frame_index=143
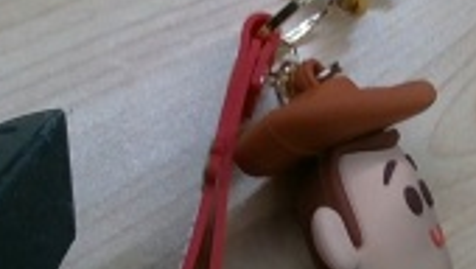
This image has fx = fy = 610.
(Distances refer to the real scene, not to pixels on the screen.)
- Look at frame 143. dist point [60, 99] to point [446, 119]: 13 centimetres
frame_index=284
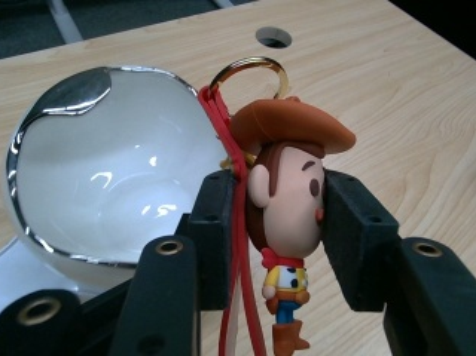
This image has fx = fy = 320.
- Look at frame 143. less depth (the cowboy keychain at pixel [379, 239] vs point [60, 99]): the cowboy keychain at pixel [379, 239]
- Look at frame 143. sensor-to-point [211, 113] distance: 19 centimetres
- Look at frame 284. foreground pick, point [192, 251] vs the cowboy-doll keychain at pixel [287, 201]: point [192, 251]
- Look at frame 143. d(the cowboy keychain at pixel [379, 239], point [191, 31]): 9 centimetres
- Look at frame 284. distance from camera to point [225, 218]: 8 centimetres
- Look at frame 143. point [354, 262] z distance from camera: 15 centimetres
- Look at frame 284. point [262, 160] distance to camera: 10 centimetres
